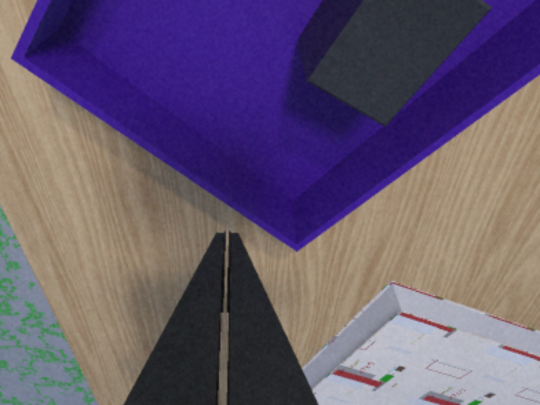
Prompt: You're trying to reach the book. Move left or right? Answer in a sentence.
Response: For alignment with the book, the direction of travel is right.

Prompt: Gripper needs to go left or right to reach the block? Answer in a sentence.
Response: From the hand's current position, the block is to the right.

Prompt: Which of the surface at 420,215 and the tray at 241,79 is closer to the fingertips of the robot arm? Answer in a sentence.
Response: Between the tray and the surface at 420,215, the end-of-arm tool is nearest to the tray.

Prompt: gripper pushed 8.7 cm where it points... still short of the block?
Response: no

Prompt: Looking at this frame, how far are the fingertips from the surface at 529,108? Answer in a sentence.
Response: The surface at 529,108 is located 17.4 cm from the end effector's fingertips.

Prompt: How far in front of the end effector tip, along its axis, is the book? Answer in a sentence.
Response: Ignoring sideways offset, the book is ahead of the fingertips along the gripper's axis by 8.8 cm.

